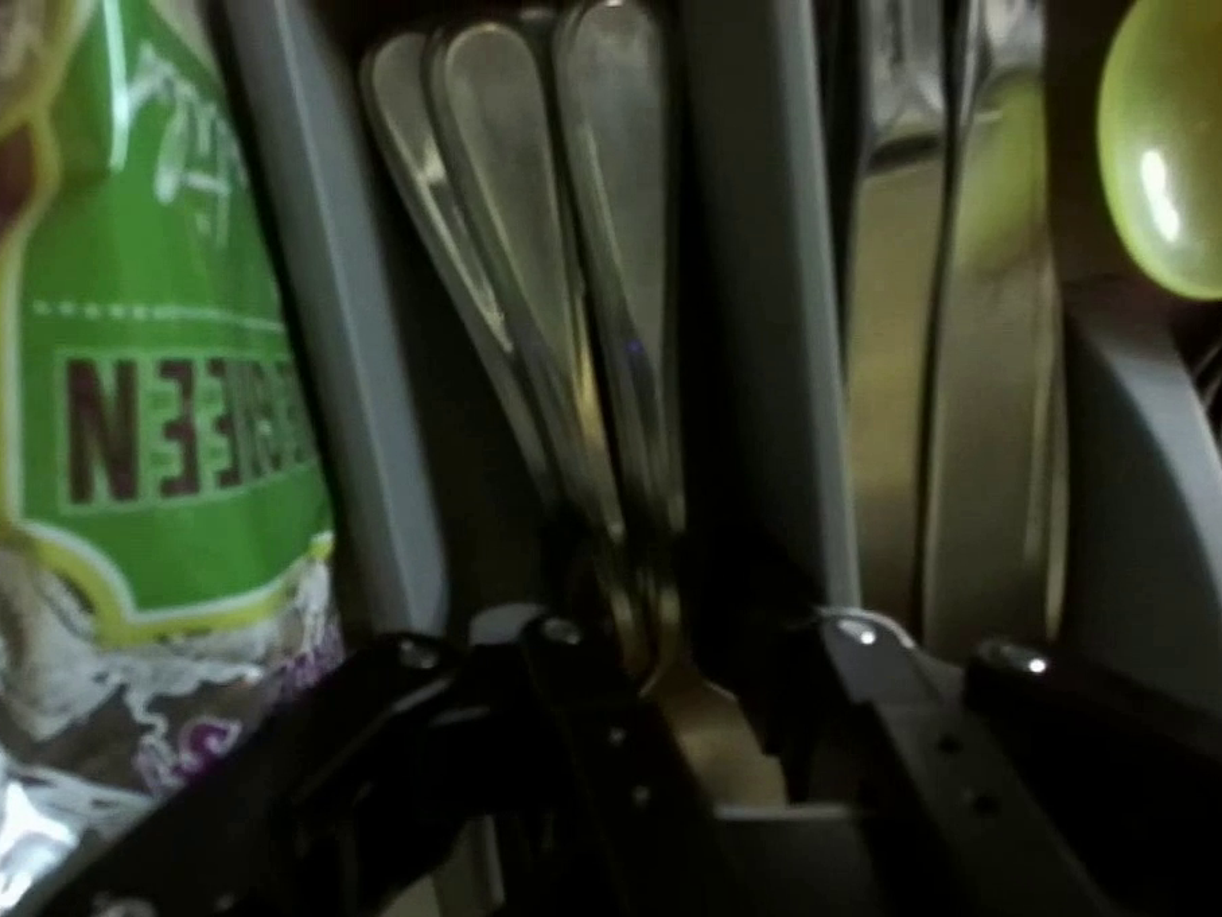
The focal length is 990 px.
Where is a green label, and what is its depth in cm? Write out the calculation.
Location: (156, 476)
Edge pixels: (63, 75), (186, 631)
Size in pixels = √((186 - 63)² + (631 - 75)²) = 569 px
True size ≈ 5.2 cm
Distance = focal length × true size / size in pixels = 990 × 5.2 / 569 = 9.0 cm
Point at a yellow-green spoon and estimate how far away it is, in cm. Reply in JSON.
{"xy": [1214, 72], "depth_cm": 14.2}
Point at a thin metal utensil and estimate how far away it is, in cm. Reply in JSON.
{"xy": [999, 300], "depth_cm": 16.1}
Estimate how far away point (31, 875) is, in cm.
9.3
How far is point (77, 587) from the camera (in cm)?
9.1
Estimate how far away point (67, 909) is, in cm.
8.1
